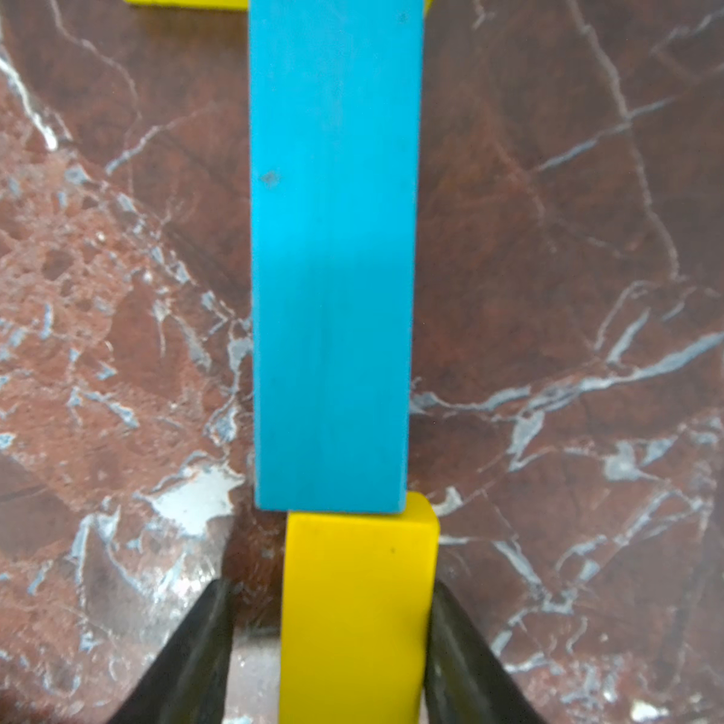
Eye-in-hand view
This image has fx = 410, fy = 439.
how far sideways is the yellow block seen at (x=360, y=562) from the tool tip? Maybe 0.007 meters right.
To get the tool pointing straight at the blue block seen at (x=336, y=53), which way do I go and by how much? 0.002 meters right and 0.101 meters up, then it's aligned.
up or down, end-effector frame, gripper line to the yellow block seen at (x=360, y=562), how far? 0.019 meters up.
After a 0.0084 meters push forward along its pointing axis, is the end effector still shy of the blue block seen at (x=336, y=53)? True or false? True
